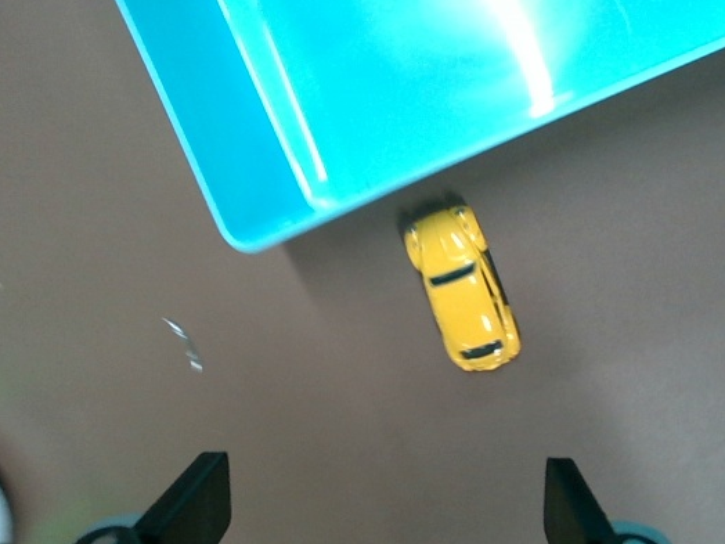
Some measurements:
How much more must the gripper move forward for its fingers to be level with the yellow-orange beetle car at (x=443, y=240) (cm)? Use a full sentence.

The remaining forward travel before the fingers are even with the yellow-orange beetle car at (x=443, y=240) is 16.5 centimetres.

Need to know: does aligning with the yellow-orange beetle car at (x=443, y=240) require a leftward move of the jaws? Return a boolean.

false

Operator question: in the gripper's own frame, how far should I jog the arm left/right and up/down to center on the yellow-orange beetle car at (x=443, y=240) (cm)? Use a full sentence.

In gripper coordinates, pointing the fingers straight at the yellow-orange beetle car at (x=443, y=240) calls for a shift of 2.3 centimetres to the right and 7.4 centimetres up.

